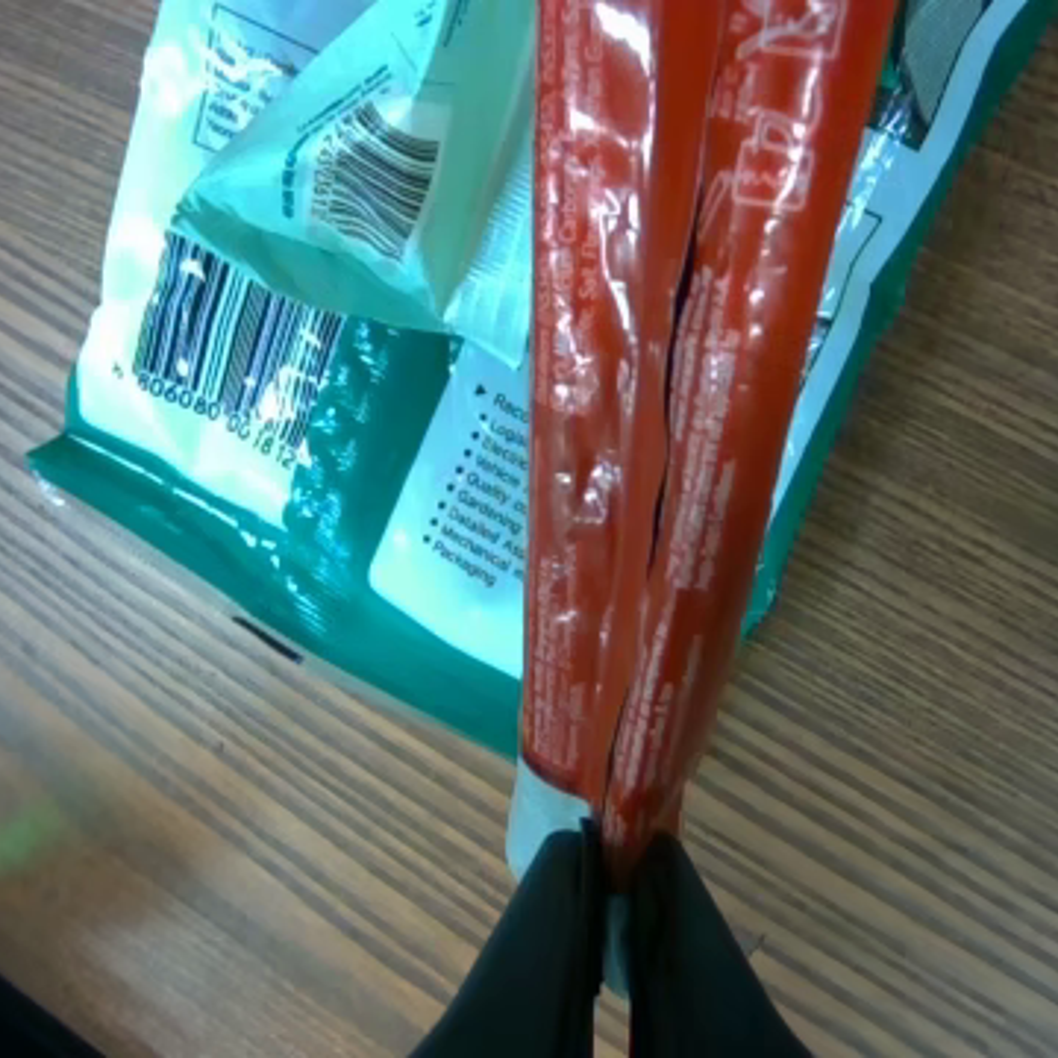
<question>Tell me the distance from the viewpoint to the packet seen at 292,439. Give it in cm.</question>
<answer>17 cm</answer>
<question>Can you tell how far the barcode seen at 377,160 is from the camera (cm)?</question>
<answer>11 cm</answer>
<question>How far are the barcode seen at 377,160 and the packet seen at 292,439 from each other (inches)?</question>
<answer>3 in</answer>
